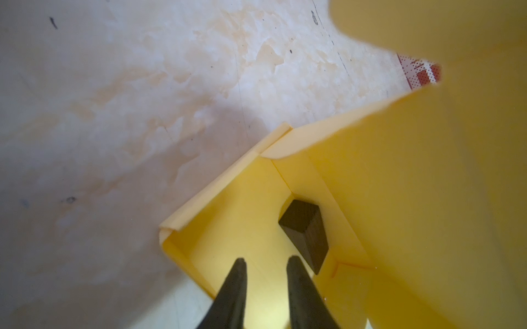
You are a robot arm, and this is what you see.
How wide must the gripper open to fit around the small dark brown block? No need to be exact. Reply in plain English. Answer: Width-wise, the small dark brown block comes in at 3 cm.
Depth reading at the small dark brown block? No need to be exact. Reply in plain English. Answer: By my estimate, the small dark brown block is 16 cm from the camera.
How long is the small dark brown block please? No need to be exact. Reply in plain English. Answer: In the real world, the longest dimension of the small dark brown block is about 5 cm.
